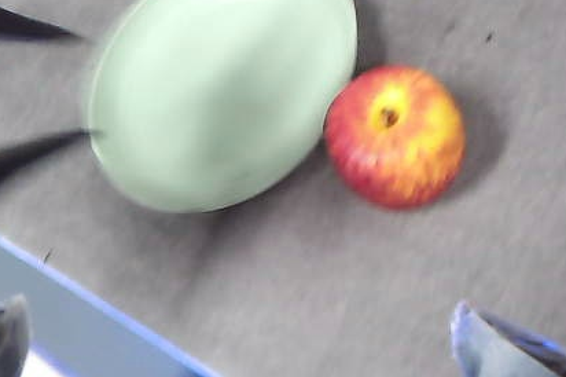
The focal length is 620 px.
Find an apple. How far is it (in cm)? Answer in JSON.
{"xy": [394, 139], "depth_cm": 30.4}
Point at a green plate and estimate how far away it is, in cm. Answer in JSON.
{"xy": [214, 84], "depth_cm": 44.6}
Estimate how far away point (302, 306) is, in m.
0.36
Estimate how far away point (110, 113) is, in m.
0.48
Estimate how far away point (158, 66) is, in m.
0.47
